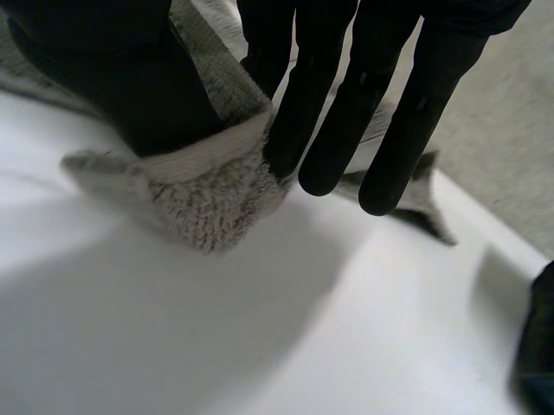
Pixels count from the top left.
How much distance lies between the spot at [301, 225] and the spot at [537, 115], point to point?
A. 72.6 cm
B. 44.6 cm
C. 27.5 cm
B

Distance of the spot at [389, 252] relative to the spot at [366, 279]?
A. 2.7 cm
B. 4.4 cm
B

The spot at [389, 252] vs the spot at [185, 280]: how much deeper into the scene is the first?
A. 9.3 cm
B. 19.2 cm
A

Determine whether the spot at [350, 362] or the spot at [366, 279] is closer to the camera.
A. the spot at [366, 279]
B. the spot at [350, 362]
B

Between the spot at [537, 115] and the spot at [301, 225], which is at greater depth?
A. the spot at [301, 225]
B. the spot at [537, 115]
B

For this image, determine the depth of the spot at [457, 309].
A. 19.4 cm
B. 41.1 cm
A

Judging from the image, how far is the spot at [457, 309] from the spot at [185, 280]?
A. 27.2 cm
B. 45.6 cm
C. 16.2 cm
C

